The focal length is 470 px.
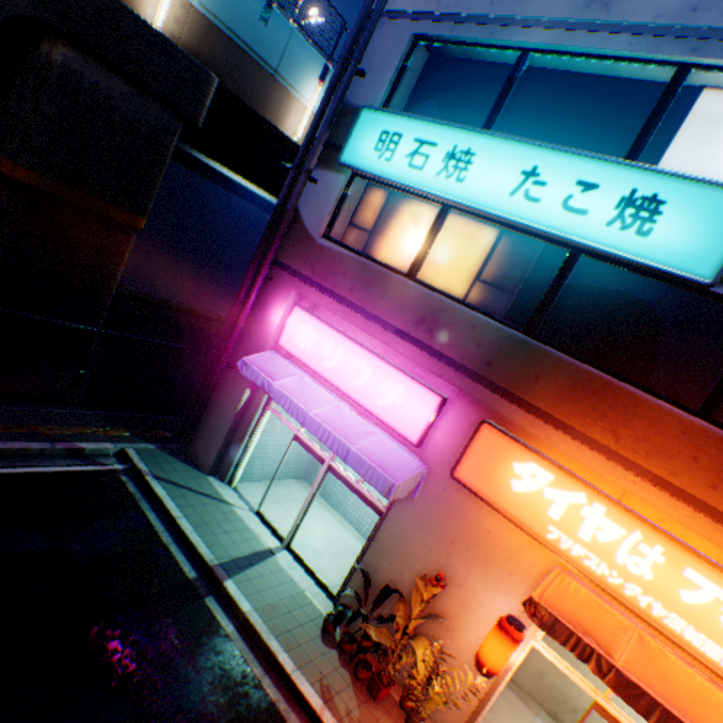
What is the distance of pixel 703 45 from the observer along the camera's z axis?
7.17 metres

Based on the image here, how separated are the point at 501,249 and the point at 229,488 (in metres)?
8.75

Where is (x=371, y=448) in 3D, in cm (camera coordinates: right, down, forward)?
(19, 174, 909)

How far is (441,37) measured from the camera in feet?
32.6

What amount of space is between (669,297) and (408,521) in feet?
19.3

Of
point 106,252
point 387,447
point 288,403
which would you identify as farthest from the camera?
point 106,252

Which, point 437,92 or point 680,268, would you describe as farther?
point 437,92

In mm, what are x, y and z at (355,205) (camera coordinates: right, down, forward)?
(-151, -3699, 11402)

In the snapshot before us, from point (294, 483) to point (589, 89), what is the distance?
38.8 feet

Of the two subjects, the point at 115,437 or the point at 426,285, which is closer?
the point at 426,285

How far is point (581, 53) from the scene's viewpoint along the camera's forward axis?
831 cm

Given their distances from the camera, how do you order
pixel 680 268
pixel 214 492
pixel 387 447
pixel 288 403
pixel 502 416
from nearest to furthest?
1. pixel 680 268
2. pixel 502 416
3. pixel 387 447
4. pixel 288 403
5. pixel 214 492

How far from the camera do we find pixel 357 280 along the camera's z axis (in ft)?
33.5

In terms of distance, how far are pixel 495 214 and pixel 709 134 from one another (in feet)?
10.7

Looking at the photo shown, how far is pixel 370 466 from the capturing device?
28.3 feet

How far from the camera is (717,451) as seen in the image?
20.5 feet

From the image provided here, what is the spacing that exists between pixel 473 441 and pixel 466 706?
4.56 m

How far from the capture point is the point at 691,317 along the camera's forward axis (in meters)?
7.22

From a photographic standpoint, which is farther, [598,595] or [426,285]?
[426,285]

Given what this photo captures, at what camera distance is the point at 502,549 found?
25.7 ft

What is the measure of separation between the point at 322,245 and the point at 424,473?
5.70 m

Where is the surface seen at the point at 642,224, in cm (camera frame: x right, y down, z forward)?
(419, -202, 714)

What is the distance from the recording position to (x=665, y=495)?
21.2 ft
